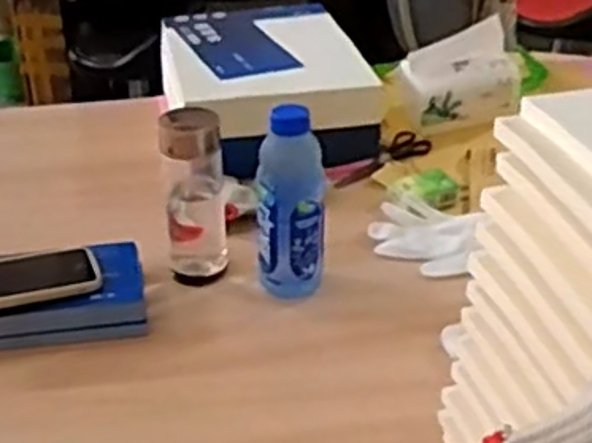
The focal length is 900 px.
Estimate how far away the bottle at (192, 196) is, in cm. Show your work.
Edge pixels: (186, 107), (204, 285)
Actual span ≈ 19.3 cm
Span in the image = √((204 − 186)² + (285 − 107)²) = 179 px
Distance from the camera = focal length × actual span ÷ span in the image = 900 × 19.3 ÷ 179 = 97.0 cm
